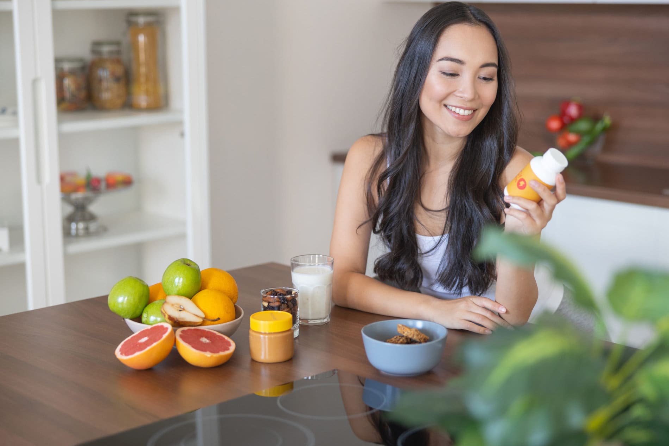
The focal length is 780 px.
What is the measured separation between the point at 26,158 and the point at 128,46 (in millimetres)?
534

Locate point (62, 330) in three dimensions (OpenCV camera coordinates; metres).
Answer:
(-0.48, 0.19, 1.38)

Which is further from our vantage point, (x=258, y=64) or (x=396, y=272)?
(x=258, y=64)

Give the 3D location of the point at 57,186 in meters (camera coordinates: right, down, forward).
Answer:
(-0.86, -0.11, 2.44)

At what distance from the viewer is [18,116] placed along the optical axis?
93.6 inches

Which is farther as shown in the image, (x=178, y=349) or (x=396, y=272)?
(x=396, y=272)

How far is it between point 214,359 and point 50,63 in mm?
1529

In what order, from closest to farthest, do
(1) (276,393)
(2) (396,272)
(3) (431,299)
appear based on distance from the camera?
1. (1) (276,393)
2. (3) (431,299)
3. (2) (396,272)

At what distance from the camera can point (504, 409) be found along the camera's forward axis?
0.46 meters

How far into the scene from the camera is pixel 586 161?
10.5ft

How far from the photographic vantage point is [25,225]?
2.40 meters

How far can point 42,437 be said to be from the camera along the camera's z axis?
973 mm

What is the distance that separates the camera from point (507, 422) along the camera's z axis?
1.51 ft

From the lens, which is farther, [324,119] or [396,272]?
[324,119]

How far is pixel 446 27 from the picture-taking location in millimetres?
1704

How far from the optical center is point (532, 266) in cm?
158

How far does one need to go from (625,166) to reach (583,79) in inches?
15.9

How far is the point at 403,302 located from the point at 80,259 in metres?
1.50

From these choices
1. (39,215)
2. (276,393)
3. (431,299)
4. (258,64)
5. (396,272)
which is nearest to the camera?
(276,393)

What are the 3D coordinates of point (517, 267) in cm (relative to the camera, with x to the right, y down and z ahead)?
(36, 9, 153)

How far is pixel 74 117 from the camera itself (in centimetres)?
251

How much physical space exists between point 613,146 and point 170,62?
179 centimetres

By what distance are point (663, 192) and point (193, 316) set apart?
182 centimetres
